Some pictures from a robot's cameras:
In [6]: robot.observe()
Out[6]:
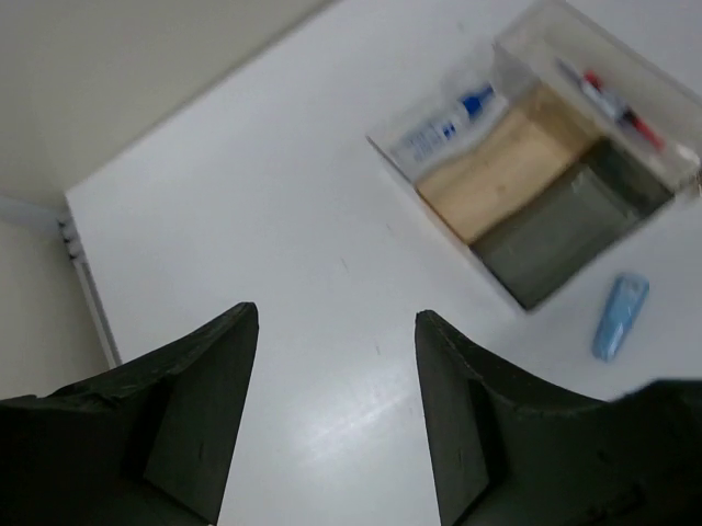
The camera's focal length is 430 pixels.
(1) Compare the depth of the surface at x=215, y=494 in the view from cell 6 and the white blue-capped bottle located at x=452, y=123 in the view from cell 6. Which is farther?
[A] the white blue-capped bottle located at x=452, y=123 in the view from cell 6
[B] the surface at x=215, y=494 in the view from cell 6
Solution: [A]
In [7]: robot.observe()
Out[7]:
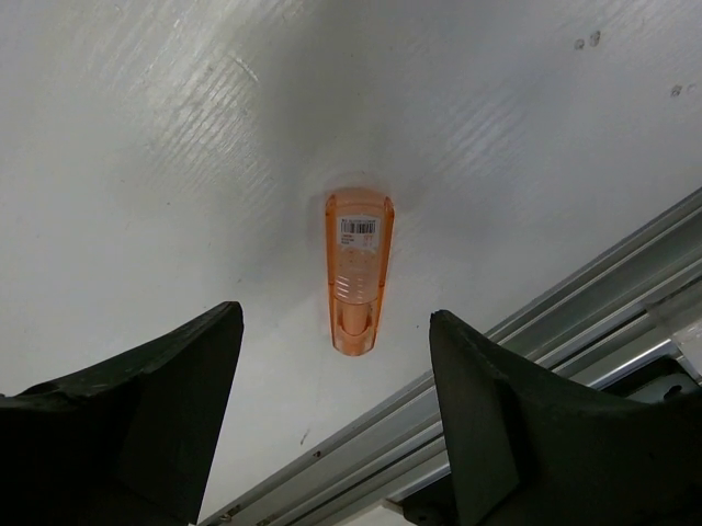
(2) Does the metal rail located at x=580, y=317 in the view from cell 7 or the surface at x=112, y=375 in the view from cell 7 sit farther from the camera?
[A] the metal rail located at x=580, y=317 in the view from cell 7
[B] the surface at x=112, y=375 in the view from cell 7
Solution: [A]
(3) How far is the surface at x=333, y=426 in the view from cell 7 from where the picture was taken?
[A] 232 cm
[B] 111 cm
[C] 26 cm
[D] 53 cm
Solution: [C]
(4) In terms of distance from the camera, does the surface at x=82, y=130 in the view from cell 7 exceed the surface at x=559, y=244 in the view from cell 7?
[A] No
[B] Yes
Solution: [A]
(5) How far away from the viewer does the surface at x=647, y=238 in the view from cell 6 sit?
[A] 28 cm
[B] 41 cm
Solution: [B]
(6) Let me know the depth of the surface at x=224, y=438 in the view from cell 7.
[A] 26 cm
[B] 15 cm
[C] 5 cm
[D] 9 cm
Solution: [A]
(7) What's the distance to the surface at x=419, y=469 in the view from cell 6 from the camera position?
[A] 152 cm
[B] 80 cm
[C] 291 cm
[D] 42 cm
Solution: [D]
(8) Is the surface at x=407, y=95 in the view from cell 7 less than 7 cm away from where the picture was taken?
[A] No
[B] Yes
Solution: [A]
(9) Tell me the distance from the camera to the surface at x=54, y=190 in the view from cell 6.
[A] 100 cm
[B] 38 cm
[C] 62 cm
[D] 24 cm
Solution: [C]
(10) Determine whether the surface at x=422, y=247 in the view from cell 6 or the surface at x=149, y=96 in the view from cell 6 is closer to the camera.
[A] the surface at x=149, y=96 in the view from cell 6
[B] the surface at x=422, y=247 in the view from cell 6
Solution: [B]
